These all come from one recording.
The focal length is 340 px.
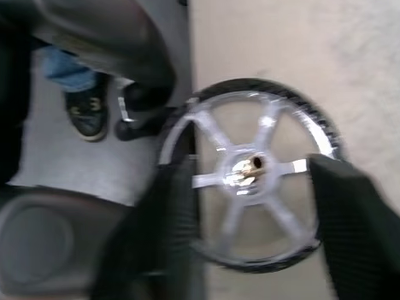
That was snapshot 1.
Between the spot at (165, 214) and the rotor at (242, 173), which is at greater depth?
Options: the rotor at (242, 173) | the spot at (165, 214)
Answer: the rotor at (242, 173)
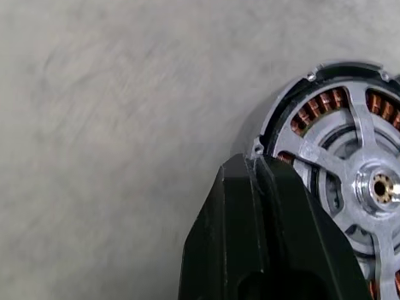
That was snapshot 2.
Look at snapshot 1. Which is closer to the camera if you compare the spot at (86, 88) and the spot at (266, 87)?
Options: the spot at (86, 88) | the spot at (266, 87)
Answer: the spot at (266, 87)
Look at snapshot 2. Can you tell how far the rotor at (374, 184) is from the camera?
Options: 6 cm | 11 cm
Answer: 11 cm
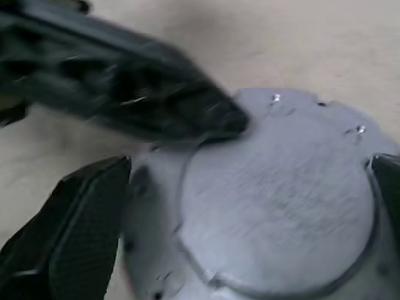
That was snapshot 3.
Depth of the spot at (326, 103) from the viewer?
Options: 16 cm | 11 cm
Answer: 11 cm
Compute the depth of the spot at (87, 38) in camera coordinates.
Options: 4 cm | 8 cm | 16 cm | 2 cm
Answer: 8 cm
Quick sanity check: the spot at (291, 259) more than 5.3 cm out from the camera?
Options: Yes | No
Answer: Yes
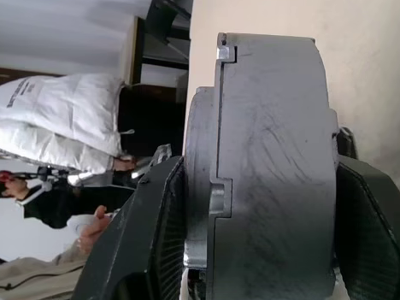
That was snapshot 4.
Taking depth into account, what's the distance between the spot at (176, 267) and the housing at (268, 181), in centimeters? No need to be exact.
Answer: 3 cm
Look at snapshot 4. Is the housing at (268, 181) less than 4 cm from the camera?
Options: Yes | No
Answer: No
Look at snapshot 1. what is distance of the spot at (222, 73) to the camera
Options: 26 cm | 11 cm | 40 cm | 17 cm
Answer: 17 cm
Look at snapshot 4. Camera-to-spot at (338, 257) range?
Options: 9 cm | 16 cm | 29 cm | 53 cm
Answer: 9 cm
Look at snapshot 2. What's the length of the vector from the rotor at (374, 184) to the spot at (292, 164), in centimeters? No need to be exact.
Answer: 3 cm
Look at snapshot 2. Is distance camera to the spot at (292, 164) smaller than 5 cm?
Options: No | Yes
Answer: No
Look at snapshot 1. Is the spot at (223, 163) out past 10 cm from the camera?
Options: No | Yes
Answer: Yes
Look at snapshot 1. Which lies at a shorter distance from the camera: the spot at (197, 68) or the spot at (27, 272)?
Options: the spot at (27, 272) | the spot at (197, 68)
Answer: the spot at (197, 68)
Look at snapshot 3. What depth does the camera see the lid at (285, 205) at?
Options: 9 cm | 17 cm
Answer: 9 cm
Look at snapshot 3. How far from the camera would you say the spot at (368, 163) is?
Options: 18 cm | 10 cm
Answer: 10 cm
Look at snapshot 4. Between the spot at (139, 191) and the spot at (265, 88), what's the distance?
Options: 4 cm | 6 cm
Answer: 4 cm
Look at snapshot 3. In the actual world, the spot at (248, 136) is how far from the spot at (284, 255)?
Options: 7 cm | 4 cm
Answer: 4 cm
